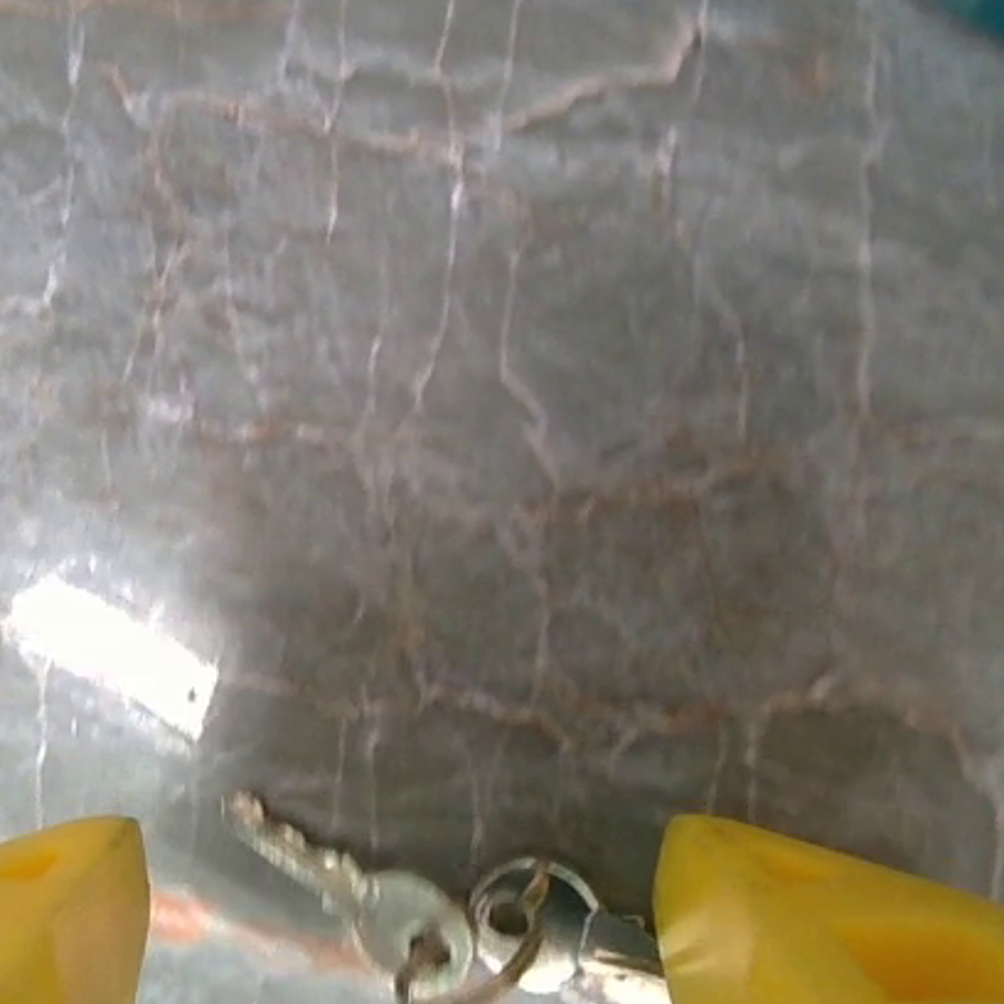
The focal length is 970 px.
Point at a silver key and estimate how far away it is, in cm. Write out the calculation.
Location: (394, 909)
Edge pixels: (240, 793), (467, 975)
Size in pixels = √((467 − 240)² + (975 − 793)²) = 291 px
Real size ≈ 3.0 cm
Distance from the camera = focal length × real size ÷ size in pixels = 970 × 3.0 ÷ 291 = 10.0 cm
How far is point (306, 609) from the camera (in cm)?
9.9
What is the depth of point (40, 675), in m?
0.108
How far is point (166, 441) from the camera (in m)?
0.101
